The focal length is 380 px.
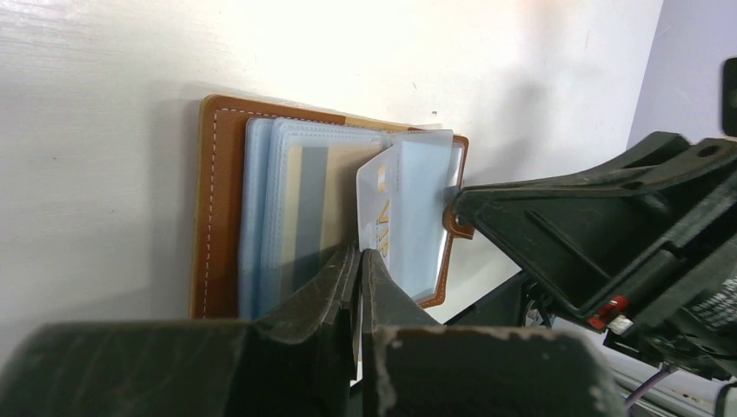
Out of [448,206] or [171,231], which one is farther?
[448,206]

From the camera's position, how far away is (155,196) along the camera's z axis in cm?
10.8

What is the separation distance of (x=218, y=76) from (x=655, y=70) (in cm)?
68.4

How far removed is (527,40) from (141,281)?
264 millimetres

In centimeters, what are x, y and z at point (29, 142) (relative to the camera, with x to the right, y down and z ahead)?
(-7.9, -1.6, 8.5)

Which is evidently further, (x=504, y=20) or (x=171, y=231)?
(x=504, y=20)

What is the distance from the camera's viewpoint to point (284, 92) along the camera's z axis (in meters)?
0.130

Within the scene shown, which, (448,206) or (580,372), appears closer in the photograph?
(580,372)

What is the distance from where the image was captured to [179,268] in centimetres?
11.8

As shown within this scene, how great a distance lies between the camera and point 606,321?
0.180 m

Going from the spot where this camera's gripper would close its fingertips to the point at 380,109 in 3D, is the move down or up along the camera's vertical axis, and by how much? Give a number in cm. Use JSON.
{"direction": "up", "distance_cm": 6.2}

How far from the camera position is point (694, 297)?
0.178 metres

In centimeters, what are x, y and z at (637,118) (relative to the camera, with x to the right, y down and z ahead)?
(42.1, -15.1, 59.6)

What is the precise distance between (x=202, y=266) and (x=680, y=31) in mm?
715

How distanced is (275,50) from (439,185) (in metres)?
0.110

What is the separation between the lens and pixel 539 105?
0.968 ft

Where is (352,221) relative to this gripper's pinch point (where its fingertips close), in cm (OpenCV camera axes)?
(-0.4, -1.3, 0.3)

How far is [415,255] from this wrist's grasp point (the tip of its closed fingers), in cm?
5.8

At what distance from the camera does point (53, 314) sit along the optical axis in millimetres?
97

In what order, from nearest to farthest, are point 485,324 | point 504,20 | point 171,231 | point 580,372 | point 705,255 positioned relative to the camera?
point 580,372
point 171,231
point 705,255
point 504,20
point 485,324

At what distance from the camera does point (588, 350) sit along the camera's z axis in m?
0.032

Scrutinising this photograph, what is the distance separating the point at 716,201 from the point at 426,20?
15.1 centimetres

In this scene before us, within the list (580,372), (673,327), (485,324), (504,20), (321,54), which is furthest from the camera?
(485,324)

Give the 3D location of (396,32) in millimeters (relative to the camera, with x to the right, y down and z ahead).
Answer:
(10, -78, 163)

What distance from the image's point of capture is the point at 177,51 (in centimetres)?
10.3

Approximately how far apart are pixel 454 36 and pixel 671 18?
22.24 inches

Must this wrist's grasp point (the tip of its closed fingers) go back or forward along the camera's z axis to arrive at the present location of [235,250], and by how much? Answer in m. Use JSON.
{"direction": "back", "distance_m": 0.027}
